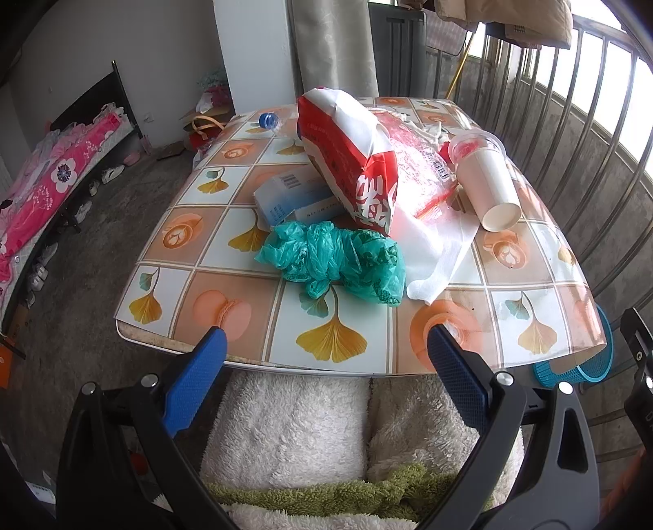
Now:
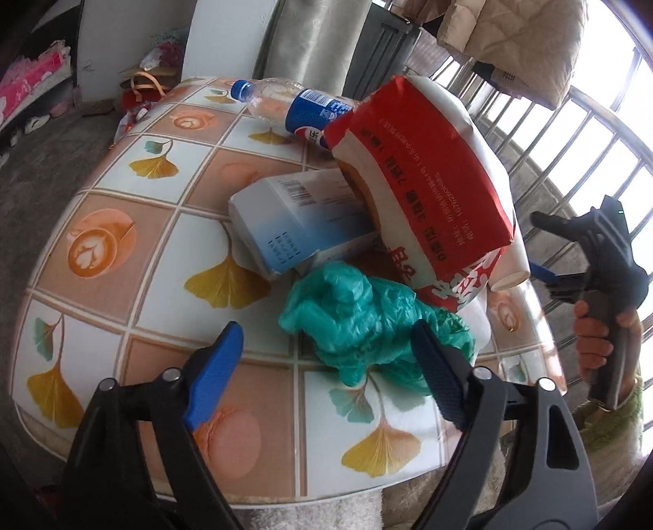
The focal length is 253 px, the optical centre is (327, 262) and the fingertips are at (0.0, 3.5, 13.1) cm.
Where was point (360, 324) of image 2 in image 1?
[291, 248]
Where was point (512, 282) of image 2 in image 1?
[511, 220]
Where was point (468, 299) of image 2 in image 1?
[386, 222]
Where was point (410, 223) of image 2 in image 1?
[336, 181]
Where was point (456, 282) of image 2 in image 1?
[361, 209]
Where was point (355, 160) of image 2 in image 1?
[312, 152]
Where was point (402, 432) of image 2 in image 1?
[350, 329]
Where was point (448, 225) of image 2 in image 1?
[346, 174]
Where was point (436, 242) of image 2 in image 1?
[345, 187]
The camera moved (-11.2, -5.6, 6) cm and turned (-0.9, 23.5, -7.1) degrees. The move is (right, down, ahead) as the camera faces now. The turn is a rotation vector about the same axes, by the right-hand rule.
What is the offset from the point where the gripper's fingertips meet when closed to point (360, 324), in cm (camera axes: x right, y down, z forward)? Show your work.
Match in image 1: (291, 248)
Lens distortion: small
Without the rotation = (291, 248) rotated by (0.9, -23.5, 7.1) degrees = (174, 229)
Parallax in x = 174 - 360 = -186 px
Pixels from centre = 174 - 327 = -153 px
Depth = (focal length * move right - pixels from centre * move ahead) / parallax = (253 * (-11.2) - (-153) * 6) / (-186) = (-2833.6 - (-918)) / (-186) = -1915.6 / (-186) = 10.3 cm
Right of the camera = (x - centre x) * depth / focal length = (360 - 327) * 10.3 / 253 = 1.3 cm
Down from the camera = (y - centre y) * depth / focal length = (324 - 262) * 10.3 / 253 = 2.5 cm
Offset = (right, down, depth) - fingertips = (1.3, 2.5, 10.3) - (0.0, 3.5, 13.1) = (1.3, -1.0, -2.8) cm
Between the fingers? maybe
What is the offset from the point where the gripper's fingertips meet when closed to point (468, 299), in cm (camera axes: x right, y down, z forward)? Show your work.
Match in image 1: (386, 222)
Lens distortion: too large to triangulate
Depth: about 12.5 cm
Right of the camera: about 7.9 cm
Down from the camera: about 2.1 cm
Offset = (right, down, depth) - fingertips = (7.9, 2.1, 12.5) - (0.0, 3.5, 13.1) = (7.9, -1.4, -0.6) cm
Between the fingers? no
